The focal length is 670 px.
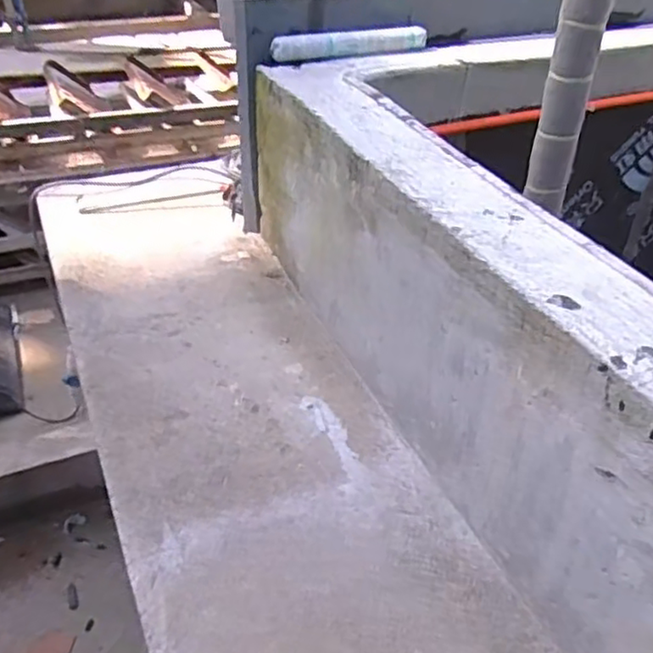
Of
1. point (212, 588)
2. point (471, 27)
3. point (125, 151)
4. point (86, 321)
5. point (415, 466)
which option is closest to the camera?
point (212, 588)

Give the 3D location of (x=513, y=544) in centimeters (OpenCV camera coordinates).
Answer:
(23.8, 27.8, 84.9)

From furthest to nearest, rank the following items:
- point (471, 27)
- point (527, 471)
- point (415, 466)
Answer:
point (471, 27)
point (415, 466)
point (527, 471)

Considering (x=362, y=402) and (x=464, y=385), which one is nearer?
(x=464, y=385)

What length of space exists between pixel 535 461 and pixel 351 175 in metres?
0.52

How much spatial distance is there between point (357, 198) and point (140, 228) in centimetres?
75.3

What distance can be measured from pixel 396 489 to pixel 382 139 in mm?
536

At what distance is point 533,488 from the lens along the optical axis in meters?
0.78

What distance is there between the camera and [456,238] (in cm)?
80.7

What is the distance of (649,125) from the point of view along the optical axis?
1.74 m

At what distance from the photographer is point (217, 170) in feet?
6.00

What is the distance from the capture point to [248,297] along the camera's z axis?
1361 millimetres

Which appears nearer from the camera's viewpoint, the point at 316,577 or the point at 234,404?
the point at 316,577

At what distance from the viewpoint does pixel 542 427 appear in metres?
0.74

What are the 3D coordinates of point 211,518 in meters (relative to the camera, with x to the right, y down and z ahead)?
(-0.163, 0.273, 0.949)

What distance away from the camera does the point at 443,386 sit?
914 mm

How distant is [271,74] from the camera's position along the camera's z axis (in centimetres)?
128.8

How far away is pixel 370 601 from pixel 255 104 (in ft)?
3.24

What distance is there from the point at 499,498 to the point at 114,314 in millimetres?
821

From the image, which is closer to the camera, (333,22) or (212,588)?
(212,588)

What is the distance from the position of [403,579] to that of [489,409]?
254 millimetres

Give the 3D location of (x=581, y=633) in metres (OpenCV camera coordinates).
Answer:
(0.287, 0.347, 0.753)

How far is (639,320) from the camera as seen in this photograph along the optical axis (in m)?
0.67
